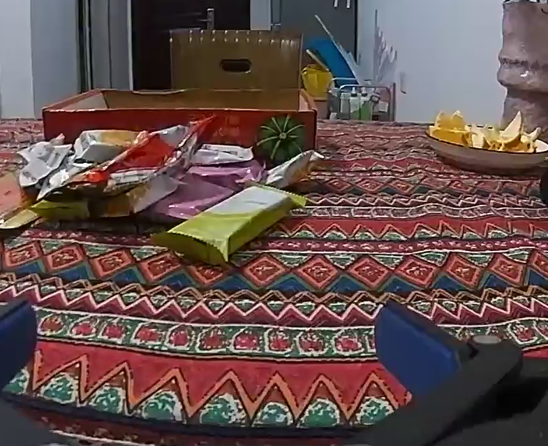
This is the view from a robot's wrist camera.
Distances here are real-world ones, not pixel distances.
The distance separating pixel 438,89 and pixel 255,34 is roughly 0.66 meters.
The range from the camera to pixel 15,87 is 2.80 meters.
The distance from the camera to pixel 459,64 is 1.45 meters.
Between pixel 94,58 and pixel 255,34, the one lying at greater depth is pixel 94,58.
